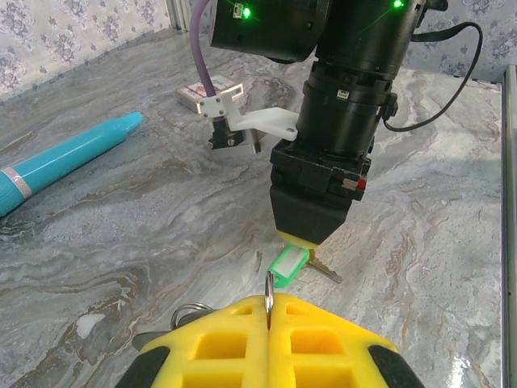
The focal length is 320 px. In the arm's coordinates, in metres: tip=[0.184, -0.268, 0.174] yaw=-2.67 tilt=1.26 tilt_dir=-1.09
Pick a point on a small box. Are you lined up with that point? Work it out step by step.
Small box: pixel (191, 94)
Where the gripper would land if lowered vertically: below the image
Offset right in the image ≈ -0.115 m
Offset up in the image ≈ 0.402 m
Image right, in the arm's axes = (cos(yaw), sin(yaw)) = (cos(-2.67), sin(-2.67)) = (-0.891, -0.454)
Image up, in the arm's axes = (-sin(yaw), cos(yaw)) = (0.454, -0.891)
Move = offset right * image right + offset up * image up = -0.115 * (-0.891, -0.454) + 0.402 * (0.454, -0.891) = (0.285, -0.306) m
Target = tip + move = (0.184, -0.268) + (0.285, -0.306) = (0.469, -0.574) m
Length of the move = sqrt(0.285^2 + (-0.306)^2) = 0.418 m
Lined up (within 0.02 m)? 0.418 >= 0.02, so no
